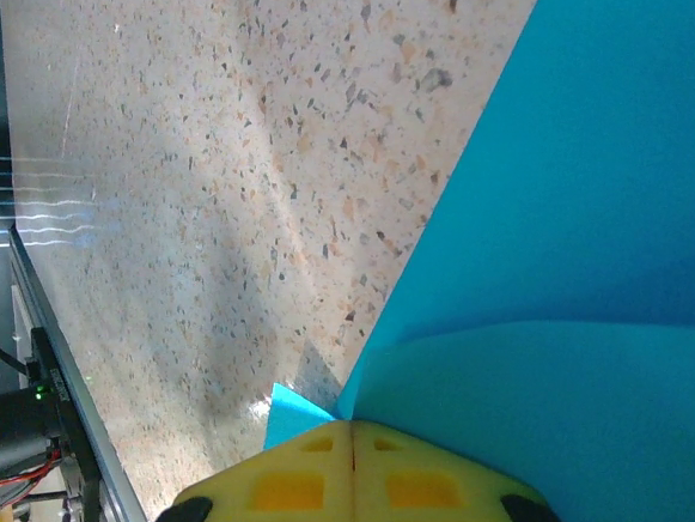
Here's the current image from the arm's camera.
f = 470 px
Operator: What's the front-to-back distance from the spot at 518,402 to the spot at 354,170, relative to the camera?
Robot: ~3 centimeters
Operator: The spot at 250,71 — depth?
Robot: ~12 centimeters
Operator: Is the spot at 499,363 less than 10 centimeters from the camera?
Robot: Yes
